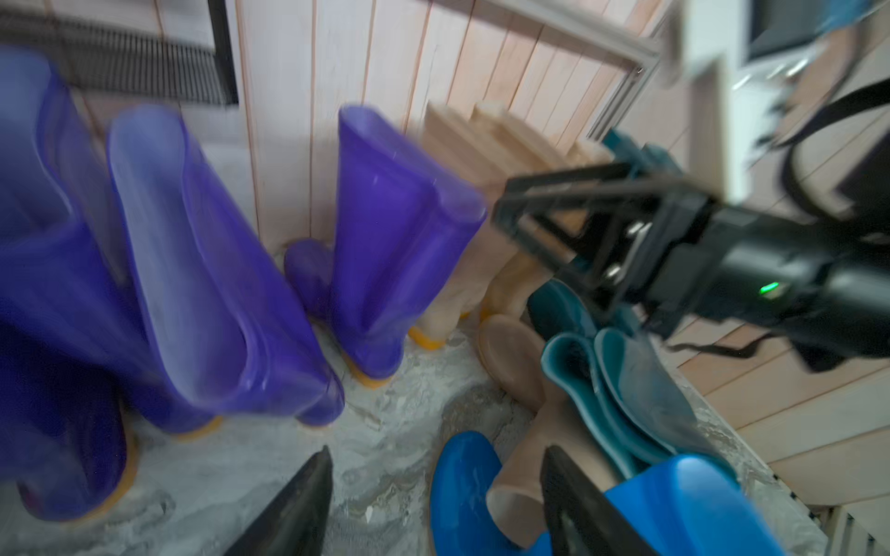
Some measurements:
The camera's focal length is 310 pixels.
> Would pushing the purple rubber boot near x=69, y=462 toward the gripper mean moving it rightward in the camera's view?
yes
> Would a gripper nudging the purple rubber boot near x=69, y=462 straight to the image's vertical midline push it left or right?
right
